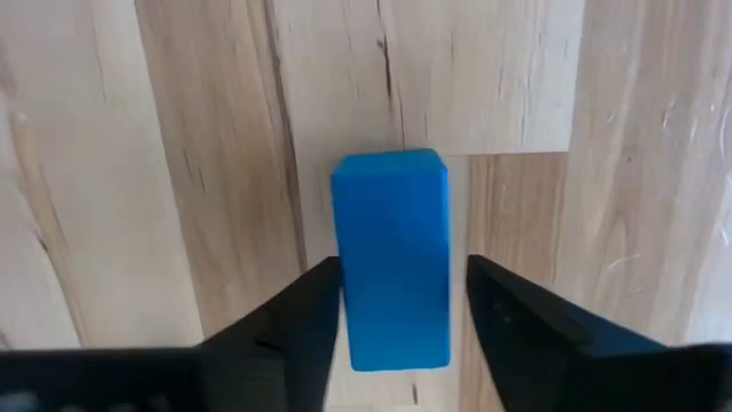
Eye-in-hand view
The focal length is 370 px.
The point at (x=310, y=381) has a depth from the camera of 7.4cm.
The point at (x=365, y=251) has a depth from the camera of 9.6cm.
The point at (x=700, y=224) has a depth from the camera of 12.4cm.
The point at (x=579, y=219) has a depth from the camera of 12.5cm.
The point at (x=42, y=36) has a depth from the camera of 11.4cm.
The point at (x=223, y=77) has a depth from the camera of 11.6cm.
